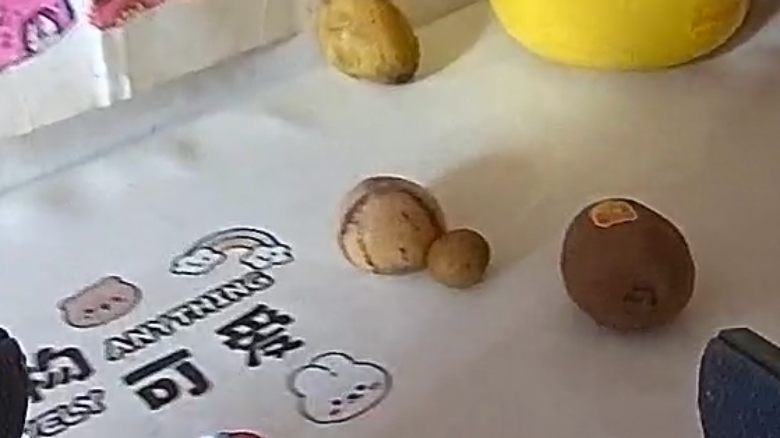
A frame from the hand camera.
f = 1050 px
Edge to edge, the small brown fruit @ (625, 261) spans 2.4 inches.
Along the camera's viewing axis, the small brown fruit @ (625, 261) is 16.5 inches out.
